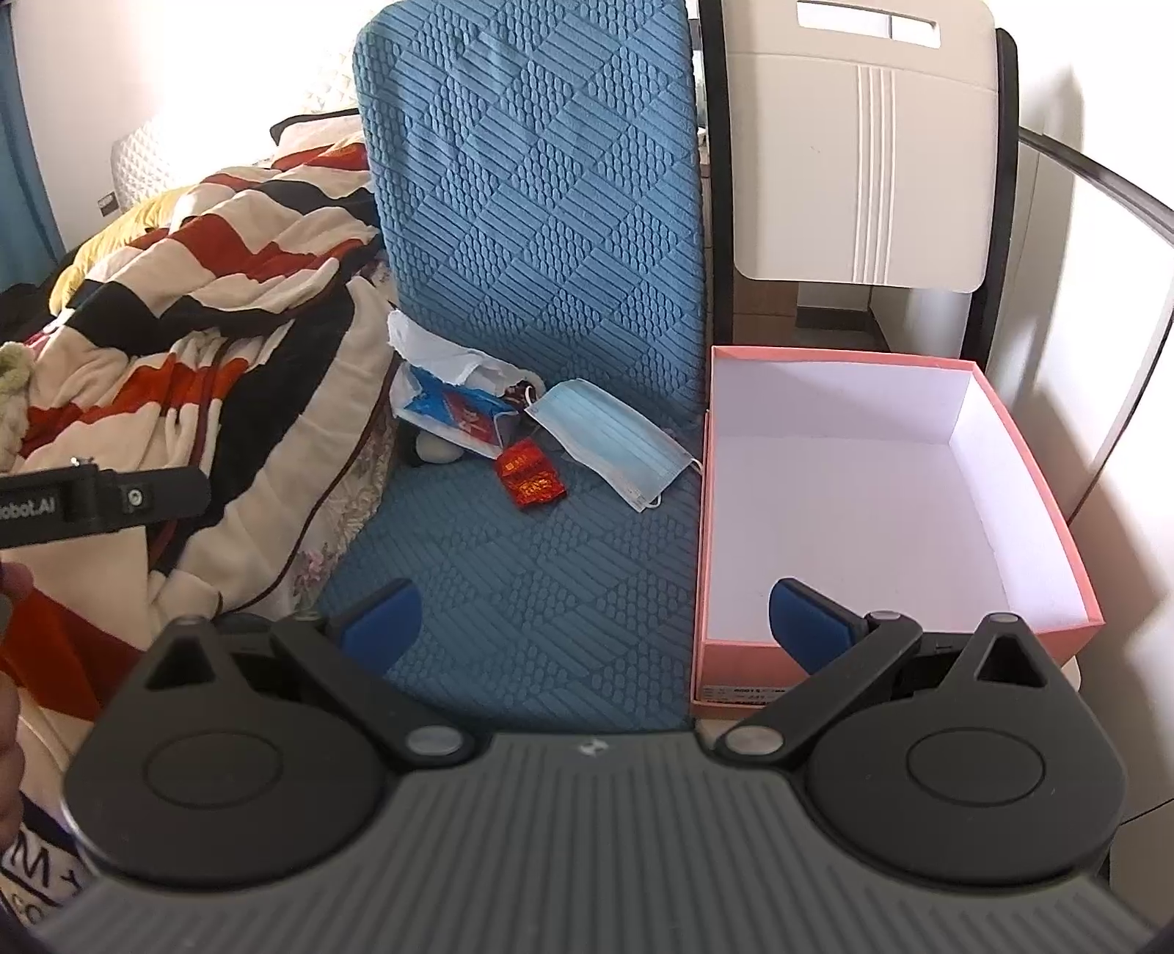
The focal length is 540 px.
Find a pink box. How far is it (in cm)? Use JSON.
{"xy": [886, 481], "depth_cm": 53.0}
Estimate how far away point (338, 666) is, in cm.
6.9
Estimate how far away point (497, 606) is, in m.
0.472
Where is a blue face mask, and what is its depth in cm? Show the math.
Location: (601, 432)
Edge pixels: (585, 465), (632, 408)
Size in pixels = √((632 − 585)² + (465 − 408)²) = 74 px
Actual size ≈ 8.4 cm
Distance = focal length × actual size / size in pixels = 540 × 8.4 / 74 = 61.3 cm
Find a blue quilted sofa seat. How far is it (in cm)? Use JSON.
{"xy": [532, 133], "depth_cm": 47.3}
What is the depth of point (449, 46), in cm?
42.2
